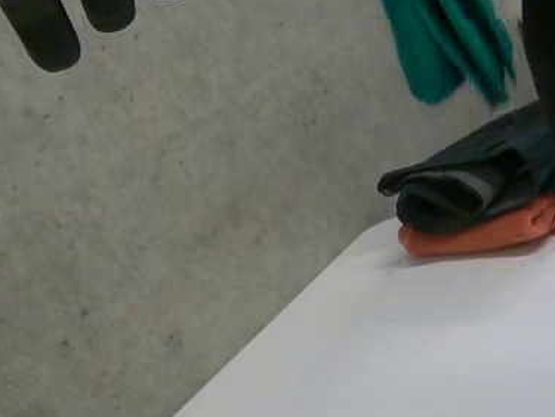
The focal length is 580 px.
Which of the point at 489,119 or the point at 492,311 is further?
the point at 489,119

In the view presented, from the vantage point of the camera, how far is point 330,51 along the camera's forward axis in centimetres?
106.7

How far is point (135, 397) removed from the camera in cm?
69.5

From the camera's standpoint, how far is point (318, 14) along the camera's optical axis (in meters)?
1.070

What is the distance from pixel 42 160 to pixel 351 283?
433mm

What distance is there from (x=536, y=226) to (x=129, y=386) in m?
0.492

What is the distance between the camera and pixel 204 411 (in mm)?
679

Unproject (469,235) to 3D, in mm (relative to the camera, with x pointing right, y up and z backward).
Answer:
(219, -31, -661)

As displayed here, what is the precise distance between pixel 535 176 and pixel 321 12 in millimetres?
610

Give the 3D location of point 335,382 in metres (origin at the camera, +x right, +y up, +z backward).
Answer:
(0.057, -0.173, -0.582)

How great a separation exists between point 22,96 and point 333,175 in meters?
0.518

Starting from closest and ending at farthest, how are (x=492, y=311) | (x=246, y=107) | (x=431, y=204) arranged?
(x=492, y=311) < (x=431, y=204) < (x=246, y=107)

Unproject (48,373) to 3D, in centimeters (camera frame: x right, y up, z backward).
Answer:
(-24.9, -17.9, -63.6)

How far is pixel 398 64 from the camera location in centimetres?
120.4

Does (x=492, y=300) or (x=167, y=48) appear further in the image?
(x=167, y=48)

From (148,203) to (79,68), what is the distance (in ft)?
0.631

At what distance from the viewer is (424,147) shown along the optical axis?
3.954ft

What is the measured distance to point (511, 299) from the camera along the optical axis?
1.806 feet

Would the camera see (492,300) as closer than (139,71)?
Yes

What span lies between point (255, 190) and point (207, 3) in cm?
30.2

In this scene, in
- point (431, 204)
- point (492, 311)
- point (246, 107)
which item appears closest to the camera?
point (492, 311)

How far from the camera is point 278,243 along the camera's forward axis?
2.922 ft

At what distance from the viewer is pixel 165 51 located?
825mm
